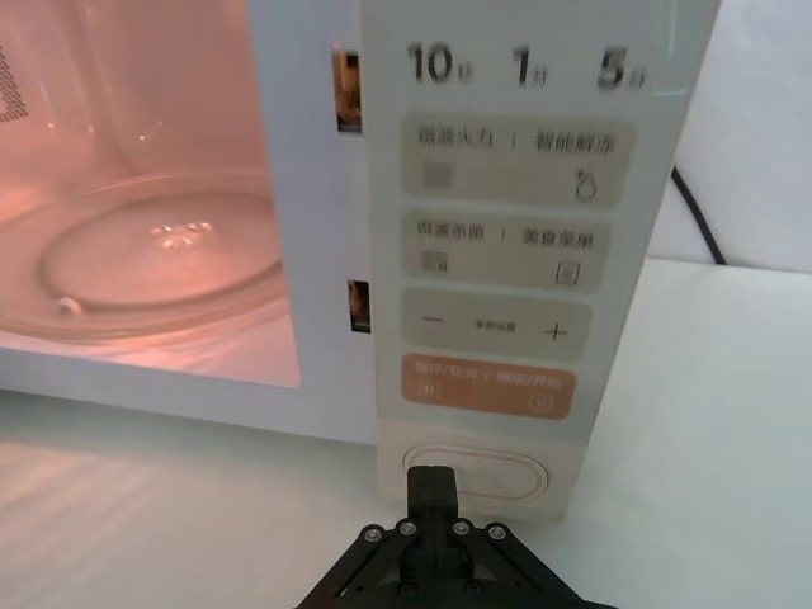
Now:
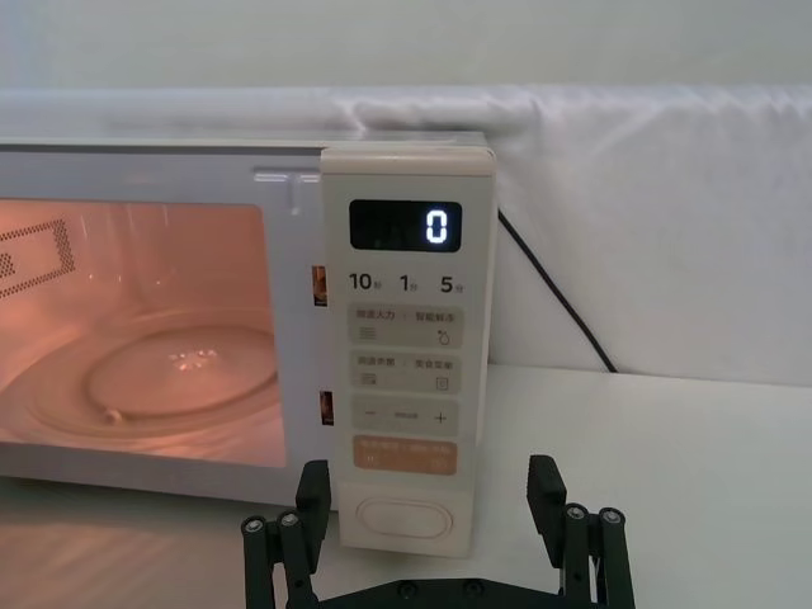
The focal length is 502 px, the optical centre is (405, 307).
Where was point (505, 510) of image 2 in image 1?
[599, 447]
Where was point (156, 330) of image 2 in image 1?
[138, 197]
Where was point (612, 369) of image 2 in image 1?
[720, 261]
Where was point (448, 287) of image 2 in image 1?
[614, 75]
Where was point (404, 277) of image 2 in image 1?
[521, 52]
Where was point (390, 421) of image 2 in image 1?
[466, 335]
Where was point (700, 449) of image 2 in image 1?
out of view
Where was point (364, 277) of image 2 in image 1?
[439, 54]
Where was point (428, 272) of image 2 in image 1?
[575, 38]
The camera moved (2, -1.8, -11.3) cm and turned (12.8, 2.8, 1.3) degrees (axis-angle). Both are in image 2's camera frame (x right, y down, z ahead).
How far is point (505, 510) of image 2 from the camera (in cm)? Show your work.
Match in image 1: (599, 447)
Lens distortion: small
Without the rotation = (599, 447) rotated by (-12.8, -2.8, -1.3) degrees = (592, 569)
Parallax in x = 592 - 505 = 87 px
Pixels from centre = 592 - 405 = 187 px
Depth = (focal length * move right - pixels from centre * move ahead) / parallax = (502 * 2 - 187 * (-11.3)) / 87 = (1004 - (-2113.1)) / 87 = 3117.1 / 87 = 35.8 cm
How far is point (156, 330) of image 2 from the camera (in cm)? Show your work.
Match in image 1: (138, 197)
Lens distortion: small
Without the rotation = (138, 197) rotated by (-12.8, -2.8, -1.3) degrees = (111, 316)
Parallax in x = 111 - 156 = -45 px
Pixels from centre = 111 - 405 = -294 px
Depth = (focal length * move right - pixels from centre * move ahead) / parallax = (502 * 2 - (-294) * (-11.3)) / (-45) = (1004 - 3322.2) / (-45) = -2318.2 / (-45) = 51.5 cm
